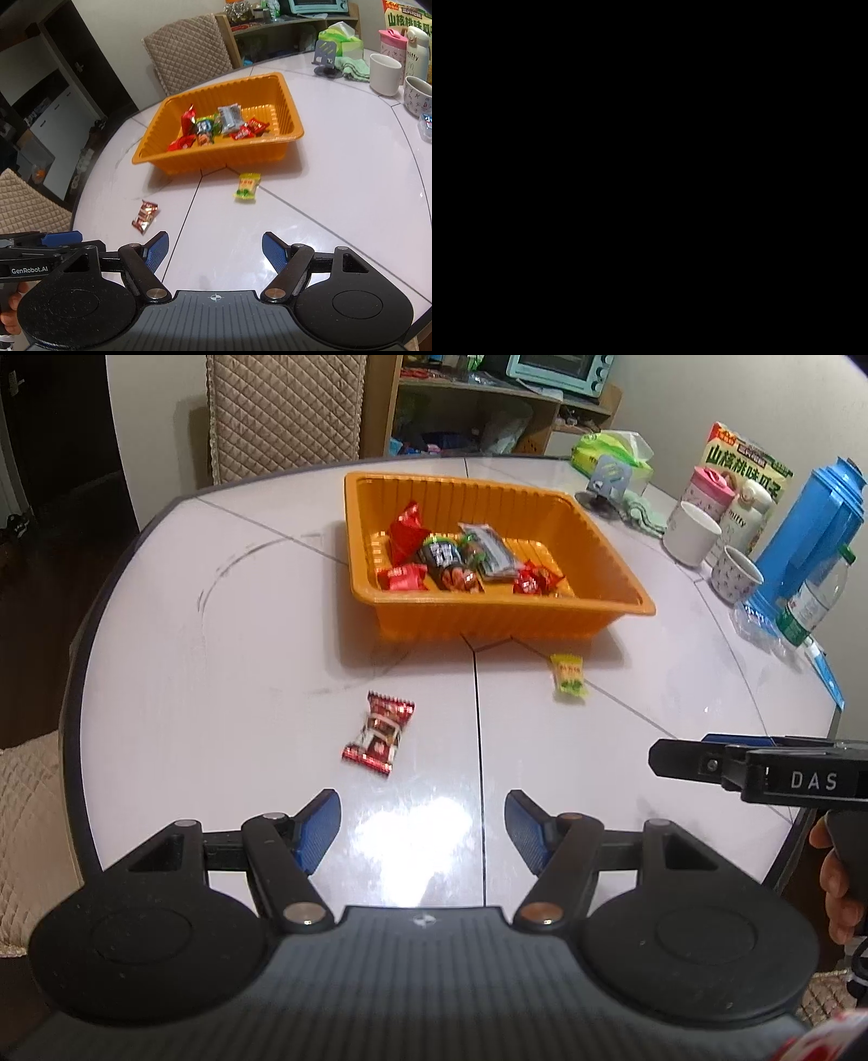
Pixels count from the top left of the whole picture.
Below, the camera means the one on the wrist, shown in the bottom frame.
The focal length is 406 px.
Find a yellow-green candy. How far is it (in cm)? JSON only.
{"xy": [568, 676], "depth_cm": 33.6}
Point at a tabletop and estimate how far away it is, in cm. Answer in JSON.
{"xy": [217, 660], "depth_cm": 30.5}
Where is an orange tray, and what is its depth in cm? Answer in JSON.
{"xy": [489, 616], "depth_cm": 32.9}
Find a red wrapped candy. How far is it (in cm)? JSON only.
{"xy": [378, 732], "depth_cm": 27.5}
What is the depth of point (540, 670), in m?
0.354
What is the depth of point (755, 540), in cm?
54.9
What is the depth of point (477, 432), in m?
1.304
